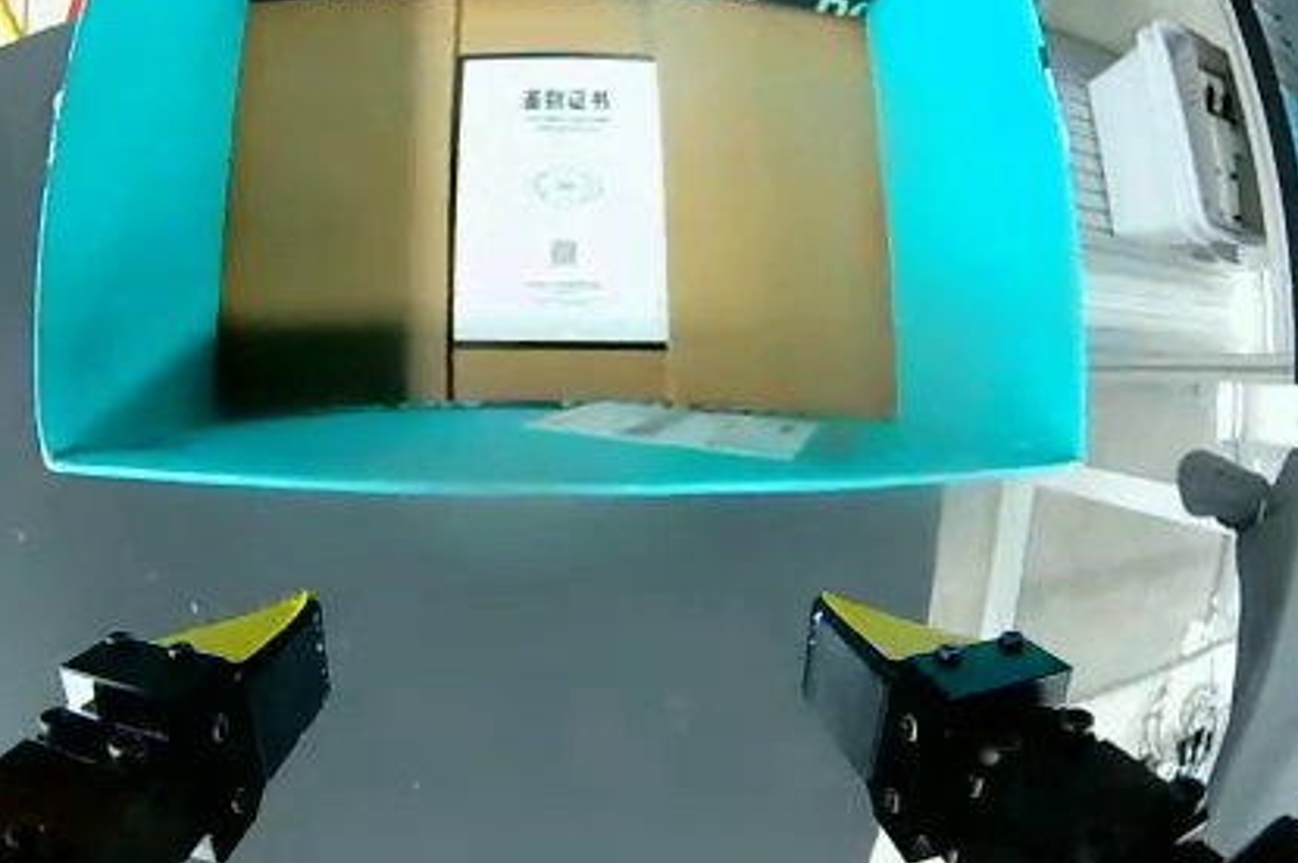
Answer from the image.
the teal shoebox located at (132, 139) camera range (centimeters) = 24.1
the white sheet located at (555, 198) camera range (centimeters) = 34.5
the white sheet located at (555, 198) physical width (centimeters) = 11.2
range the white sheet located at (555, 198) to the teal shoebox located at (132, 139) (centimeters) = 22.1
